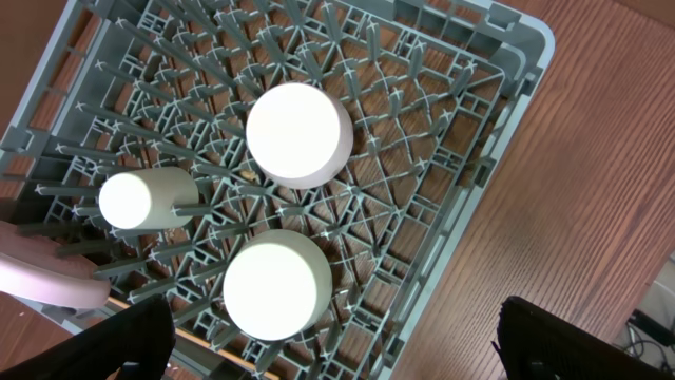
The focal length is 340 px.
[INFO] camera range to the point at 641,241: 0.39 m.
[INFO] real distance the point at 641,241 to the point at 63,302: 0.61 m.
[INFO] depth to the point at 585,136: 0.40 m.
[INFO] the point at 63,302 depth: 0.32 m.
[INFO] estimated depth of the point at 569,361: 0.07 m.
[INFO] the point at 136,114 depth (from camera): 0.46 m.
[INFO] the point at 283,347 depth from viewpoint: 0.42 m.
